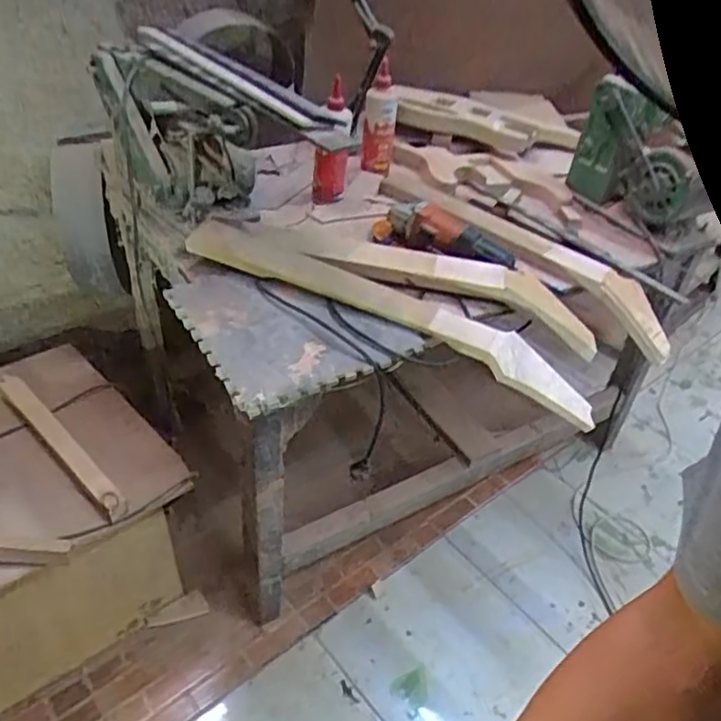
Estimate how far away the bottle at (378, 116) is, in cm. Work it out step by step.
Opposite edges: (385, 56), (375, 173)
Actual span ≈ 26.0 cm
Span in the image = √((385 - 375)² + (173 - 56)²) = 117 px
Focal length ≈ 650 px
Depth = focal length · actual span / span in the image = 650 · 26.0 / 117 = 144.4 cm
